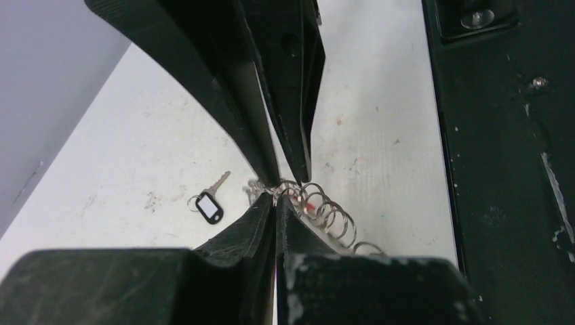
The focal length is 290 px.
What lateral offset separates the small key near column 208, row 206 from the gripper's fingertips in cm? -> It comes to 8.5 centimetres left.
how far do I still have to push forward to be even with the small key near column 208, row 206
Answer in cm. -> About 9.5 centimetres, forward only.
